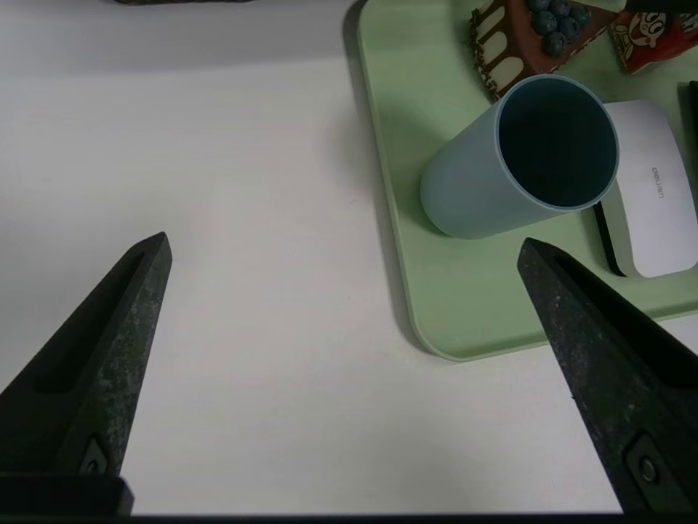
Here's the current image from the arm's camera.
Need depth of point (440, 101) from the camera. (Unit: mm) A rough figure will do.

352

How much distance separates the camera from point (262, 100)? (Unit: mm) A rough figure will do.

317

Which is closer to where the photo was taken from, point (448, 156) or point (595, 212)?

point (448, 156)

Estimate the camera's range to point (220, 153). (Unit: mm) A rough figure will do.

305

From where this photo was taken, how far away is point (462, 268)? (Unit: mm) A rough figure will do.

336

